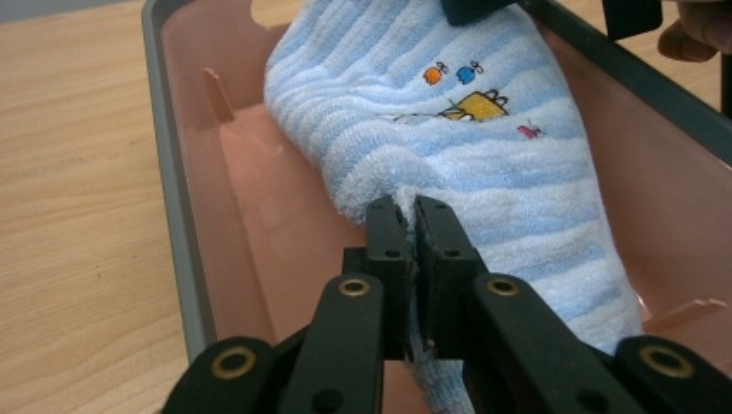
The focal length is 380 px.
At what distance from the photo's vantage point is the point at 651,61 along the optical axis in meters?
0.306

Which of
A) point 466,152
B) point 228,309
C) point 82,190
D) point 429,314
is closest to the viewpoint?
point 429,314

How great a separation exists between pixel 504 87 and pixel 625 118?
0.178 feet

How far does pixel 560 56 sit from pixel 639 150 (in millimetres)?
62

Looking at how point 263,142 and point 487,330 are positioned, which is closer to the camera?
point 487,330

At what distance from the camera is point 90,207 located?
8.80 inches

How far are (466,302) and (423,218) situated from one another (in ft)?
0.089

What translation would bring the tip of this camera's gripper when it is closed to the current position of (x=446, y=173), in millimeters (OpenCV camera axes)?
(22, -21, 33)

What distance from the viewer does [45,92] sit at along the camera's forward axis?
28.6 cm

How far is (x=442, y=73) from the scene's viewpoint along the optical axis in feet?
0.604

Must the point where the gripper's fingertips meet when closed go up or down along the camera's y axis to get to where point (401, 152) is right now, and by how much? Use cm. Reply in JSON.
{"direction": "up", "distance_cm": 2.6}

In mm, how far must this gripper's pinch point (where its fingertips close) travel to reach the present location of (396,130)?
51

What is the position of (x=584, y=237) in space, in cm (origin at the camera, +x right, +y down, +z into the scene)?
(8.8, 1.2, 15.1)

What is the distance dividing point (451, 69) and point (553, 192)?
7.6cm

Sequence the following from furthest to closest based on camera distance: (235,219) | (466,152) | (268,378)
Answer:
(235,219), (466,152), (268,378)

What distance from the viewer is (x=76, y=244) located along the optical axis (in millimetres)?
209

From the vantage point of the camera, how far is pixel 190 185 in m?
0.129

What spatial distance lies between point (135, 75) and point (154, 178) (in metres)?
0.118

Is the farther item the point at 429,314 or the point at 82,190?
the point at 82,190

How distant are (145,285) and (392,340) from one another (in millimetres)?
166

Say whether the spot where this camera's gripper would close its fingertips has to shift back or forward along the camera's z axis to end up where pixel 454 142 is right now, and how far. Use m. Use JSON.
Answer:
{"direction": "forward", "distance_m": 0.047}

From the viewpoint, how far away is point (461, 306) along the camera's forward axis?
0.079m

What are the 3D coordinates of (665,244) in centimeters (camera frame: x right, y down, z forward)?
(13.3, 1.6, 16.5)

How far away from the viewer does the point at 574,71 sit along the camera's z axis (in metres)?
0.184

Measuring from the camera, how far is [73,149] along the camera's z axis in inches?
9.90

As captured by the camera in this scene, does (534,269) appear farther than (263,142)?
No

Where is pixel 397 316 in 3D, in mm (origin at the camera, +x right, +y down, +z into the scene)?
(7, 24, 81)
